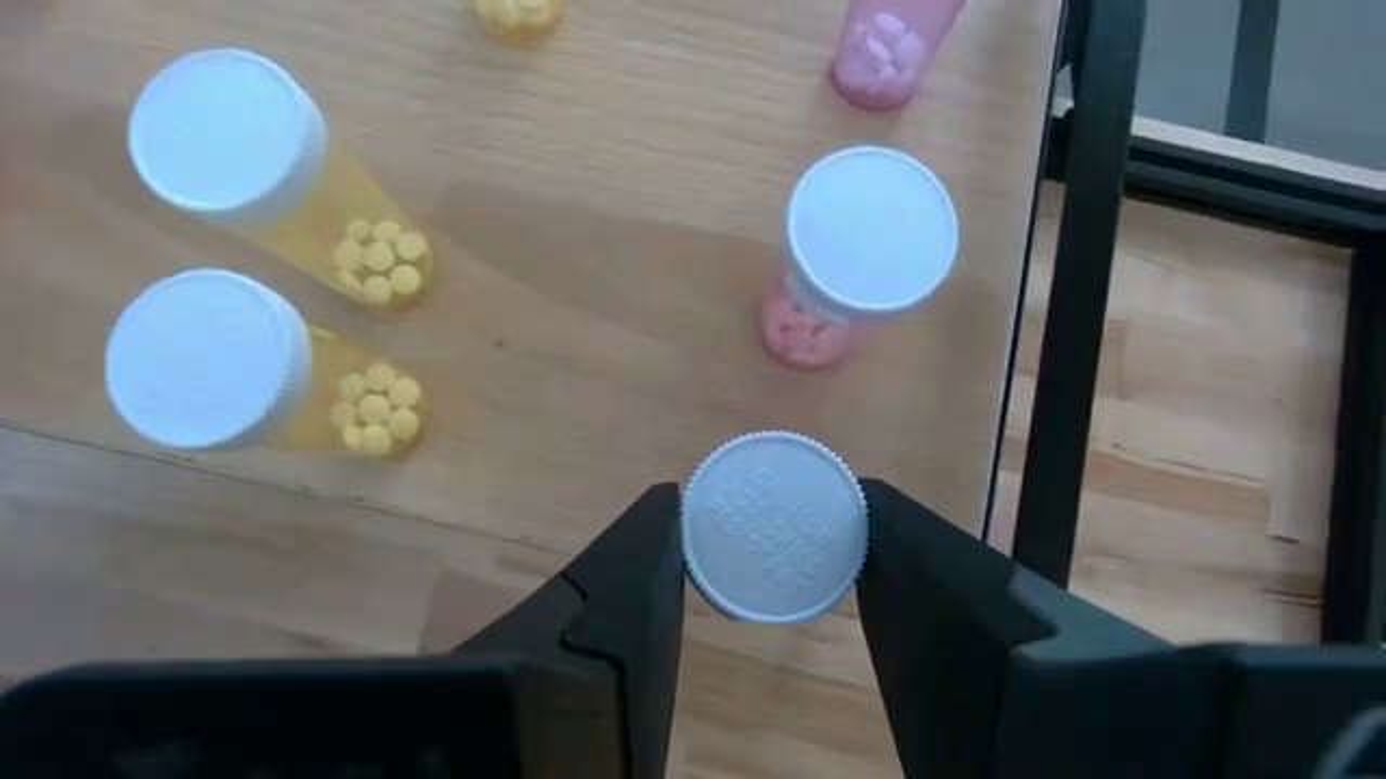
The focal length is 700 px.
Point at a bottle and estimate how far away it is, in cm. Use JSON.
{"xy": [239, 159], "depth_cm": 10.5}
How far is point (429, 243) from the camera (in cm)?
16.8
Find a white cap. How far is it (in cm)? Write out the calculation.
Location: (208, 347)
Endpoints: (208, 269), (208, 449)
Span in pixels = 449 - 269 = 180 px
Real span ≈ 2.7 cm
Depth = focal length · real span / span in pixels = 700 · 2.7 / 180 = 10.5 cm
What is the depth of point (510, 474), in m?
0.160
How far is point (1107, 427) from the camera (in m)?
0.321
